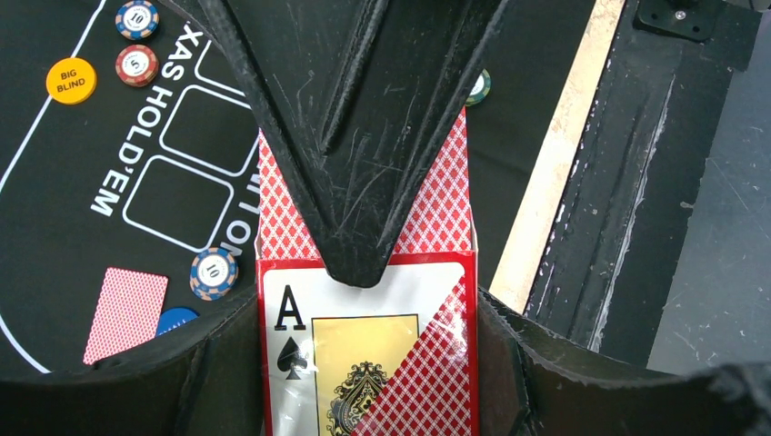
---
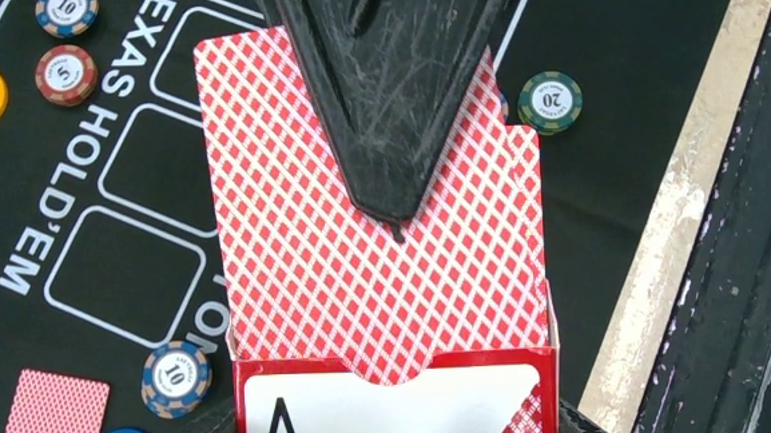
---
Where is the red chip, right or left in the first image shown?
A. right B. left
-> B. left
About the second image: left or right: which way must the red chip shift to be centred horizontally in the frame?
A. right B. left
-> A. right
